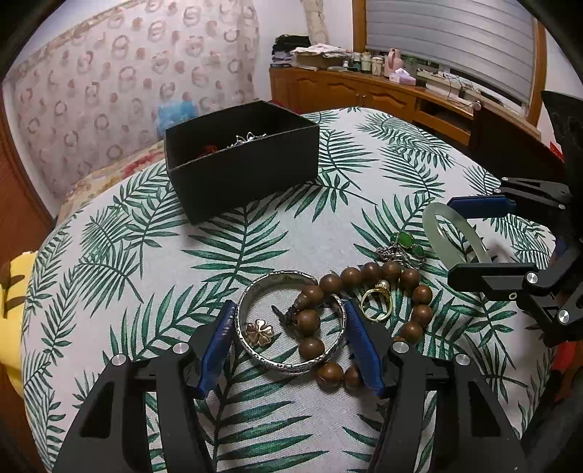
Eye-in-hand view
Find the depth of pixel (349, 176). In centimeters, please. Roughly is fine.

Its depth is about 21 centimeters.

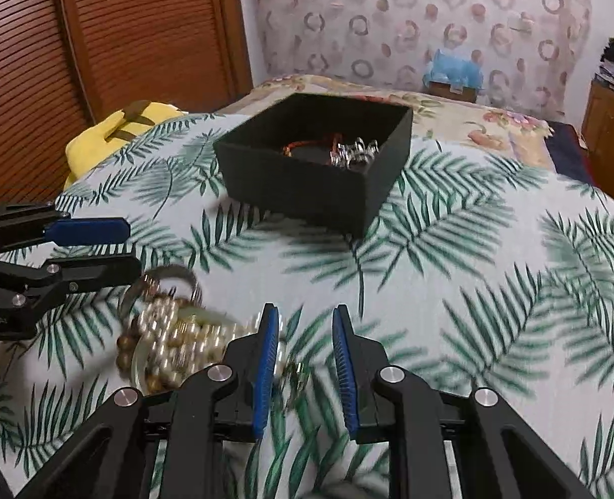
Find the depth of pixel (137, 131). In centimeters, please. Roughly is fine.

Its depth is about 64 centimeters.

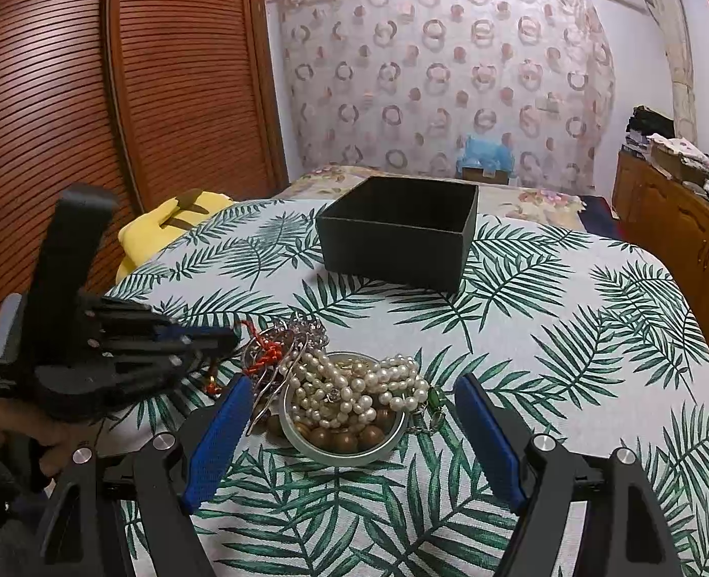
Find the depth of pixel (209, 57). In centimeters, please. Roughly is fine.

Its depth is about 85 centimeters.

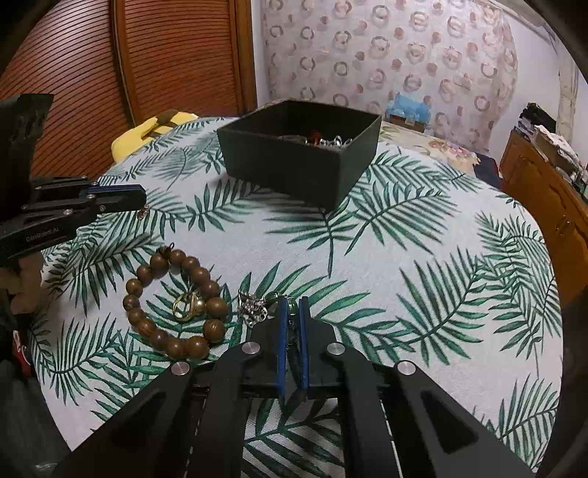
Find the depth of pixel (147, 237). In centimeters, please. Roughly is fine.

Its depth is about 18 centimeters.

